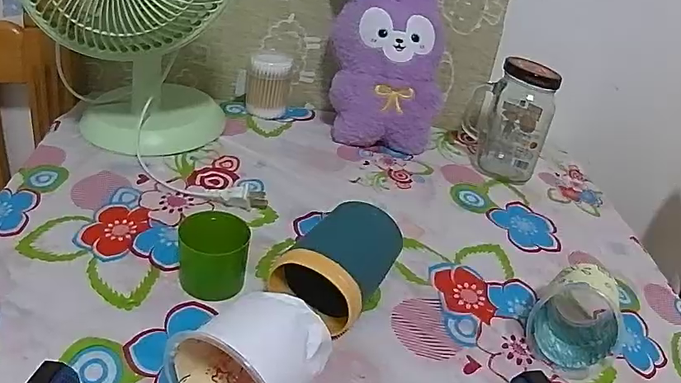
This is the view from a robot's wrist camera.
Which is nearer to bumping into the bottom border of the picture: the green cup @ [212, 238] or the jar @ [511, 142]?
the green cup
After trading the spots of the jar @ [511, 142] and the purple plush @ [387, 38], which way would the jar @ [511, 142] have moved in the picture, left or right?
left
If you faced the camera, which of your ears, left or right, would be farther from the green cup @ [212, 238]?
left
To reach the green cup @ [212, 238] starting at the jar @ [511, 142], which would be the wrong way to move in the image, right or left?
right
Placing ten identical items end to end, which would make the longer row: ten of the green cup @ [212, 238] or the purple plush @ [387, 38]?
the purple plush
If the robot must leave behind whichever item appears nearer the top of the photo, which of the green cup @ [212, 238] or the purple plush @ [387, 38] does it take?
the green cup
